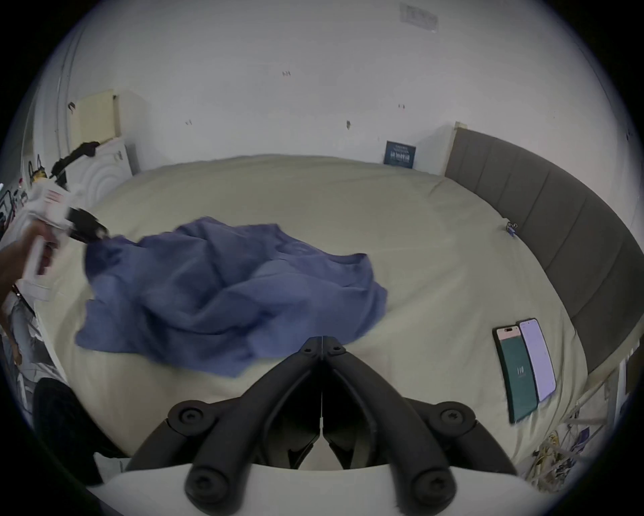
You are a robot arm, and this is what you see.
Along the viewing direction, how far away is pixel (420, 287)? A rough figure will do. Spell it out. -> two hundred seventy-two millimetres
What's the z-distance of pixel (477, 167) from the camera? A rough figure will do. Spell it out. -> five hundred seventy-one millimetres
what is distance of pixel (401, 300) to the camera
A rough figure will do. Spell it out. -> two hundred fifty-four millimetres
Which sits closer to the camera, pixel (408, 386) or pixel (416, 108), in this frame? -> pixel (408, 386)
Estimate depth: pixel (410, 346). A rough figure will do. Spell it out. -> two hundred four millimetres
